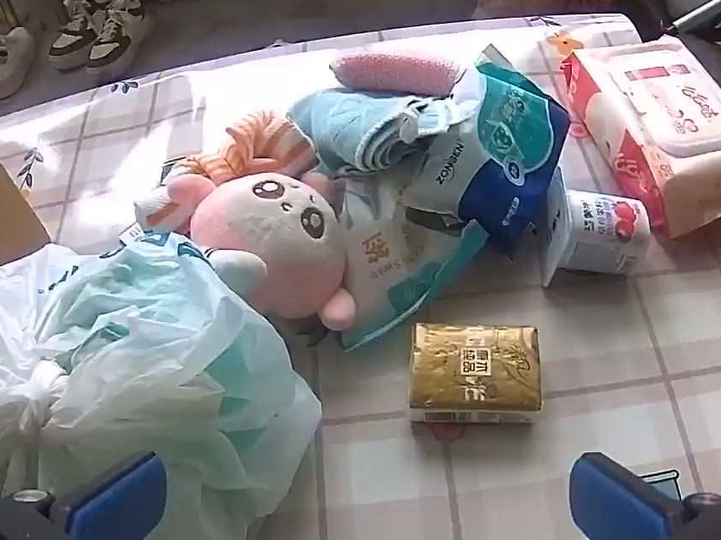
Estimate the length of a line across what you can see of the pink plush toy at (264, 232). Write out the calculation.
Physical size ≈ 9.0 cm
Endpoints: (253, 174), (282, 317)
Size in the image = √((282 - 253)² + (317 - 174)²) = 146 px
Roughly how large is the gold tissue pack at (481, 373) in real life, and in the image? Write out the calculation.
Physical size ≈ 7.5 cm
Endpoints: (409, 372), (540, 375)
Size in the image = √((540 - 409)² + (375 - 372)²) = 131 px
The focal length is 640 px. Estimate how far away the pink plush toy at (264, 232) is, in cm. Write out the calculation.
Depth = focal length × physical size / size in the image = 640 × 9.0 / 146 = 39.5 cm
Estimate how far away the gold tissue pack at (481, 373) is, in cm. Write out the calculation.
Depth = focal length × physical size / size in the image = 640 × 7.5 / 131 = 36.6 cm
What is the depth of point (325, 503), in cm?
34.9
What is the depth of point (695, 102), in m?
0.43
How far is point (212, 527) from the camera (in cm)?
28.1
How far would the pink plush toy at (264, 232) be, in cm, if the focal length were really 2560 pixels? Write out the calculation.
Depth = focal length × physical size / size in the image = 2560 × 9.0 / 146 = 157.8 cm
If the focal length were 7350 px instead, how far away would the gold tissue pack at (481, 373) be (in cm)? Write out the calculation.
Depth = focal length × physical size / size in the image = 7350 × 7.5 / 131 = 420.8 cm
